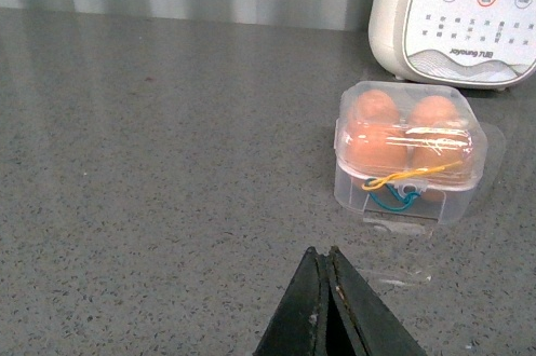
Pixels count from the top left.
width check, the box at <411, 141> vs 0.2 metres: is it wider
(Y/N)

N

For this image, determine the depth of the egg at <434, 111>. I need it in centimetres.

32.3 centimetres or so.

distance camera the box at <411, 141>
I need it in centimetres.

It's 28.7 centimetres away.

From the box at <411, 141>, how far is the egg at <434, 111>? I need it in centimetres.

~5.2 centimetres

